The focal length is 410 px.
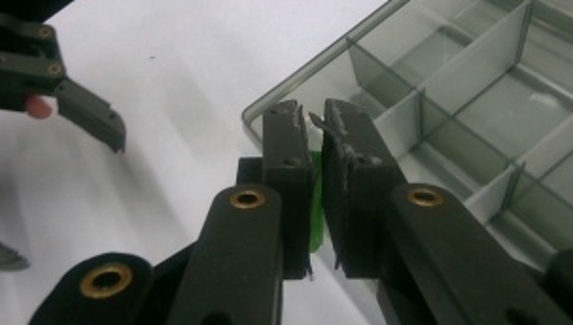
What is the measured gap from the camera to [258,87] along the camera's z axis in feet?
0.84

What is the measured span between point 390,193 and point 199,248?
0.117 ft

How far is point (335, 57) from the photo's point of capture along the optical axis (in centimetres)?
19.9

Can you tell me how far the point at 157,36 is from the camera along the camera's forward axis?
0.31 meters

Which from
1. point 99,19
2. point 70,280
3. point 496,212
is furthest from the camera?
point 99,19

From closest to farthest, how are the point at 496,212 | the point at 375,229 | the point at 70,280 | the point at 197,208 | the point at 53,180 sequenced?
the point at 70,280 → the point at 375,229 → the point at 496,212 → the point at 197,208 → the point at 53,180

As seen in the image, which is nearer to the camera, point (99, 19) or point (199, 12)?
point (199, 12)

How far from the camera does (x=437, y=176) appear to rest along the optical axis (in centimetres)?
19.2

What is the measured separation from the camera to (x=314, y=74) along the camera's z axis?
0.20m

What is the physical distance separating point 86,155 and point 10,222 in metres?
0.07

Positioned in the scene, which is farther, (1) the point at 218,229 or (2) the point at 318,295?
(2) the point at 318,295

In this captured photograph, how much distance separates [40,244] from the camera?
0.829 feet

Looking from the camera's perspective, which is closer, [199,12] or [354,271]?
[354,271]

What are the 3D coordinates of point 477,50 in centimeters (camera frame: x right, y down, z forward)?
(8.2, -4.8, 17.5)

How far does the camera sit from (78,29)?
353 mm

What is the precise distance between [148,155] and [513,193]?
201 millimetres

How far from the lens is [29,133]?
1.010 ft

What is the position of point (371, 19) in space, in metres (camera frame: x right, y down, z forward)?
(0.041, -0.070, 0.198)

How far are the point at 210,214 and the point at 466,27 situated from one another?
209mm

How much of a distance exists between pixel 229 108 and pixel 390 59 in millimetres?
100

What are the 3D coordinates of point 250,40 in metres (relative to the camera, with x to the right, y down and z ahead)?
(-0.025, -0.083, 0.277)

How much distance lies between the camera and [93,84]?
310 mm

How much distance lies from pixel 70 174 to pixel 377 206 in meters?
0.25
